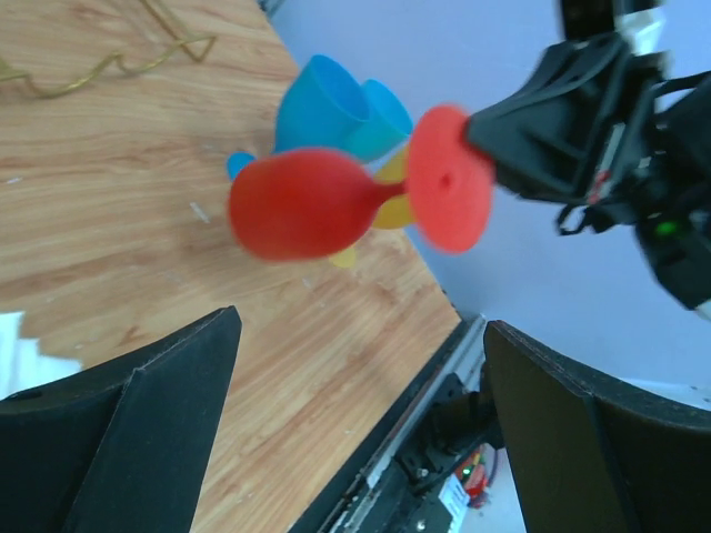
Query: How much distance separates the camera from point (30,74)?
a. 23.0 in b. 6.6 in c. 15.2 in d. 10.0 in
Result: c
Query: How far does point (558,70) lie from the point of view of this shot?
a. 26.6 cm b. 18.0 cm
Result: a
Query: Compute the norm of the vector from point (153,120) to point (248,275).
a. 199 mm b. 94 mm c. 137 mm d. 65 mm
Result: a
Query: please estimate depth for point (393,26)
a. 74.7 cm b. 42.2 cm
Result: a
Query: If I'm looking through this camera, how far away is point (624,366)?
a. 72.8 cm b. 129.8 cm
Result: a
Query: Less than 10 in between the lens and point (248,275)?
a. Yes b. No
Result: b
